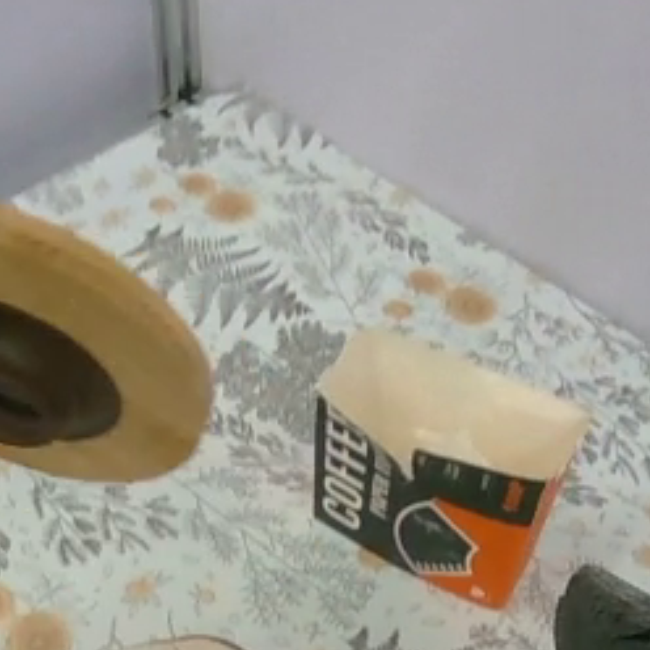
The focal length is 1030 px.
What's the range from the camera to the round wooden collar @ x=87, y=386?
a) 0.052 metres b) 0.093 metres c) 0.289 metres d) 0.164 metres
c
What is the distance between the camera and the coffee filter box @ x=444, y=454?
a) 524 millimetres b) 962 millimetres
a
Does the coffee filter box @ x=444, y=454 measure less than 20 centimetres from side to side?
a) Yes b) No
a
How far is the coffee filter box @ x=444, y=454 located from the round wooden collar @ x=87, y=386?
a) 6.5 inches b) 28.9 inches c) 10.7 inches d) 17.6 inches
c
